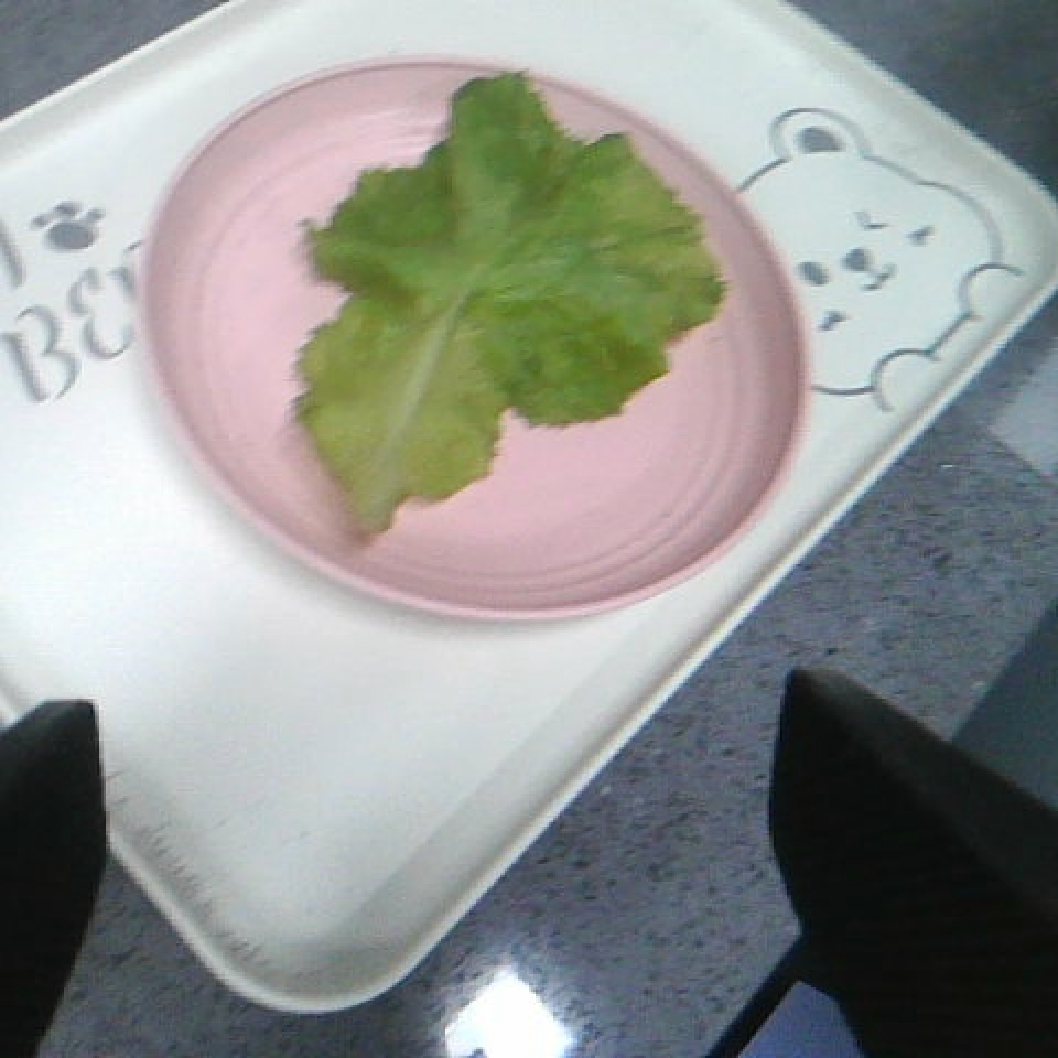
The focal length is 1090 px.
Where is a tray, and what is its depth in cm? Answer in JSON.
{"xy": [333, 759], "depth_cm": 28.2}
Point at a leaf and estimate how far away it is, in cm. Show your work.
Location: (525, 270)
Edge pixels: (360, 177), (572, 421)
Apparent span = √((572 − 360)² + (421 − 177)²) = 323 px
True span ≈ 10.6 cm
Depth = focal length × true span / apparent span = 1090 × 10.6 / 323 = 35.8 cm
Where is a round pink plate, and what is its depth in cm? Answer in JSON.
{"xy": [602, 512], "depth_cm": 32.4}
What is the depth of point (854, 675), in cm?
31.6
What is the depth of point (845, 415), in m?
0.35
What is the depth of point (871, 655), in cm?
31.9
